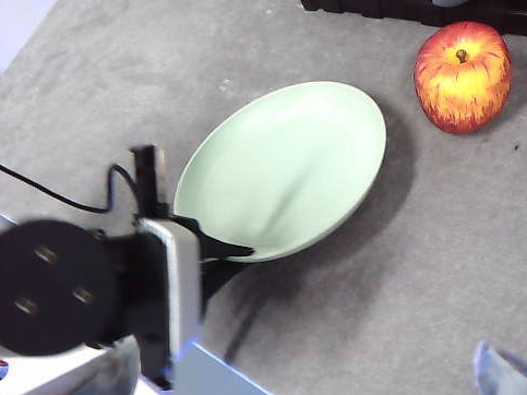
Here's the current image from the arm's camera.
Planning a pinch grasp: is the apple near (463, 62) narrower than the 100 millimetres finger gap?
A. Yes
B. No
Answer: A
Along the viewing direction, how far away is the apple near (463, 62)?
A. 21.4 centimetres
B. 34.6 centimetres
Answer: B
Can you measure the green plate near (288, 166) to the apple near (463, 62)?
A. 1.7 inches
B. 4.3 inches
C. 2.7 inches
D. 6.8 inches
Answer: D
